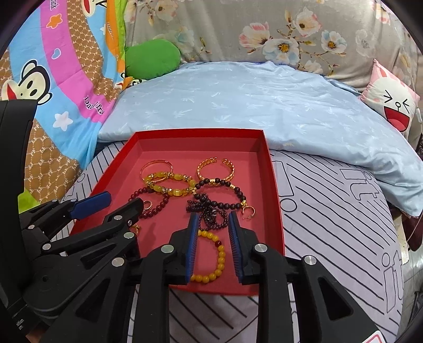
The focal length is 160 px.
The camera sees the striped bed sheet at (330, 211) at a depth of 19 centimetres.
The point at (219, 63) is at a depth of 78 centimetres.
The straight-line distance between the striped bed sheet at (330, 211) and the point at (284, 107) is 28 centimetres.
